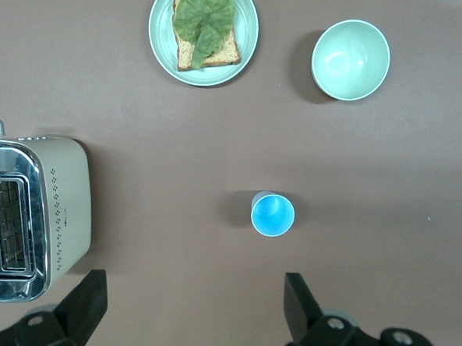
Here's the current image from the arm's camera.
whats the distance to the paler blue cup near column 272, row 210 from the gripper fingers 17.7 inches
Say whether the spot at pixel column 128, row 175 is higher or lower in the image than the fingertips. higher
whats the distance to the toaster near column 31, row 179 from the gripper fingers 14.8 inches
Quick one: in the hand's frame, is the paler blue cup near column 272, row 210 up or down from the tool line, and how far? 1.8 inches down
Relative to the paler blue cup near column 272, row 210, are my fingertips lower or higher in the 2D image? lower
